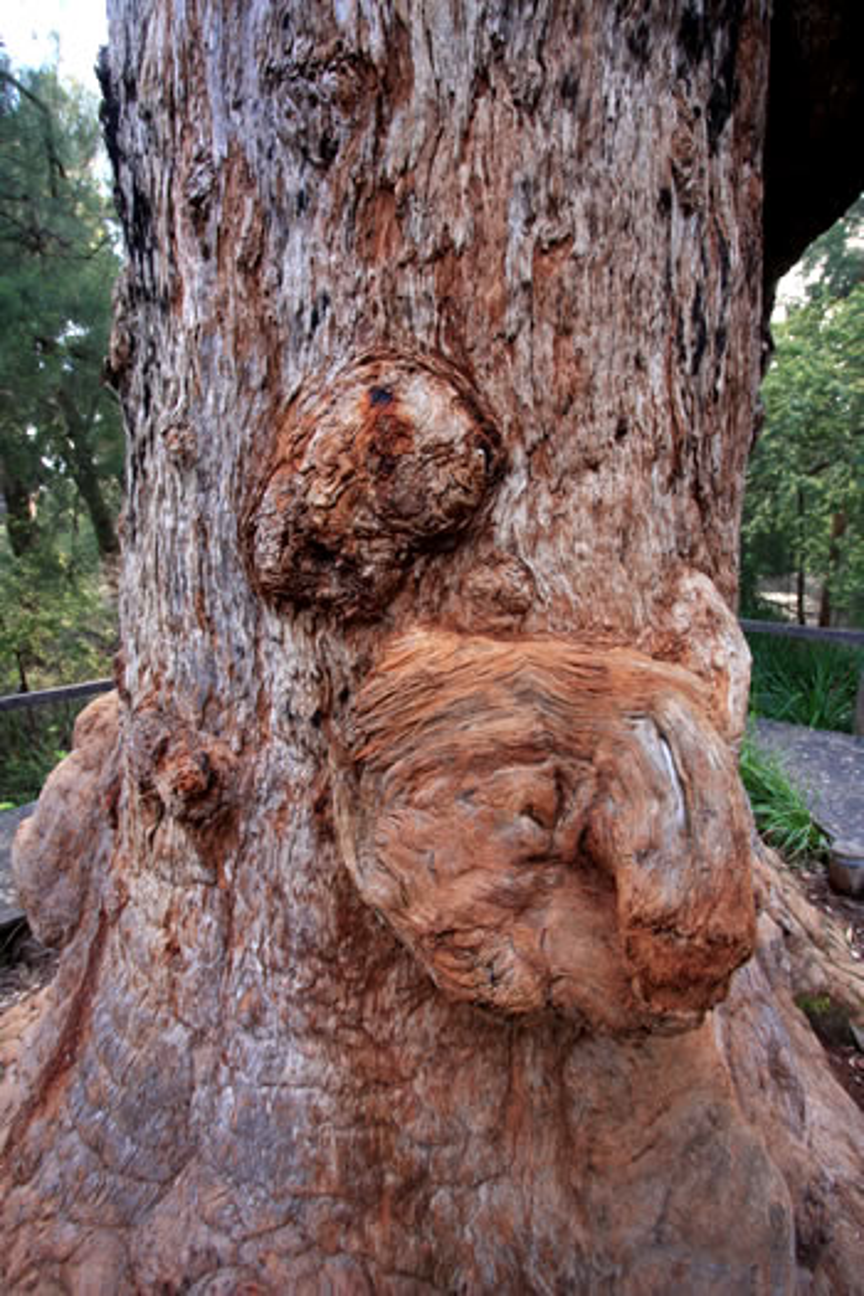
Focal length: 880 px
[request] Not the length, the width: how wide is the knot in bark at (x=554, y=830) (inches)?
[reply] 33.5 in.
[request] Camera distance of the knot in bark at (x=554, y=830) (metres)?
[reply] 1.912 m.
